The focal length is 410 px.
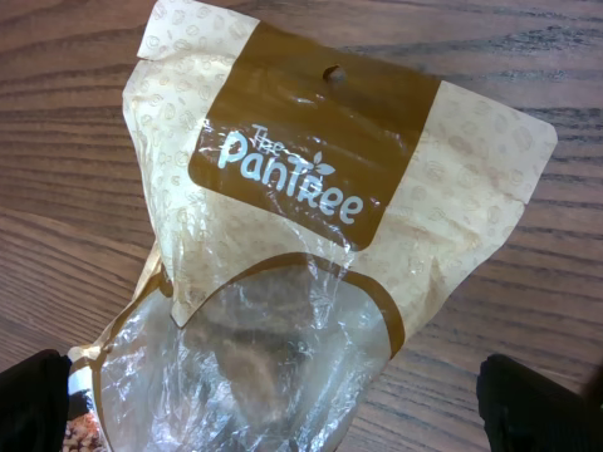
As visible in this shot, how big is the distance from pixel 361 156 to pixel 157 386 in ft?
0.408

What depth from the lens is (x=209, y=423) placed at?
16.4 cm

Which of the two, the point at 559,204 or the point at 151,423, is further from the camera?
the point at 151,423

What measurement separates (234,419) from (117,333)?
2.51 inches

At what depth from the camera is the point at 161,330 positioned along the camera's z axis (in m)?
0.165

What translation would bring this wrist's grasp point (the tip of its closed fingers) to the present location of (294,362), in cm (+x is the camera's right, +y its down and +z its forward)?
(0.1, 1.9, 6.4)

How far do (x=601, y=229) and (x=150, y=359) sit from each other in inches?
6.97

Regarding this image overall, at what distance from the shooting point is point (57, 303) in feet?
0.739

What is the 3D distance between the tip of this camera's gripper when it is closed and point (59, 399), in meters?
0.050

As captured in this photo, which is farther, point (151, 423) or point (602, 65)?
point (151, 423)

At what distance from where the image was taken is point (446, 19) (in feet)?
0.467

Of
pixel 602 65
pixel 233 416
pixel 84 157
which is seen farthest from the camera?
pixel 84 157

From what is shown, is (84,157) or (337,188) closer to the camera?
(337,188)

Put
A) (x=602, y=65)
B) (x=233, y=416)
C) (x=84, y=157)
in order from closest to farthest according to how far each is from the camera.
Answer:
(x=602, y=65)
(x=233, y=416)
(x=84, y=157)

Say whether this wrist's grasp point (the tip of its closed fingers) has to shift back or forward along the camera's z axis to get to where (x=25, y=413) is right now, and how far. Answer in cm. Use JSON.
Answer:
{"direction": "back", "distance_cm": 1.8}

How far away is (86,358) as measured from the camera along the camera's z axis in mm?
181

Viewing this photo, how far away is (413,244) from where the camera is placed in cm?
14.5

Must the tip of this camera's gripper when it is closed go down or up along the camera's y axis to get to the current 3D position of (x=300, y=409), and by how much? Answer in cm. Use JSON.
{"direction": "down", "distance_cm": 3.9}

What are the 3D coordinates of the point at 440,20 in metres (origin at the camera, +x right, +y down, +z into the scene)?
(0.048, -0.072, 0.143)

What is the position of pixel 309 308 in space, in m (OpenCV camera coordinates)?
(0.003, 0.031, 0.154)

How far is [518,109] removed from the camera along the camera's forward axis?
14.3 cm

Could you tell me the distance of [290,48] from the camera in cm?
14.7

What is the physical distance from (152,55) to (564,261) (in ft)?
0.562

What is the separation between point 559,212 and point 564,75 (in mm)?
46

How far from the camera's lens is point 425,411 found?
0.177 meters

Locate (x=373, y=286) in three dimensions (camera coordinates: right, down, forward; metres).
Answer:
(0.026, 0.022, 0.150)

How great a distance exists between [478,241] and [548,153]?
38 mm
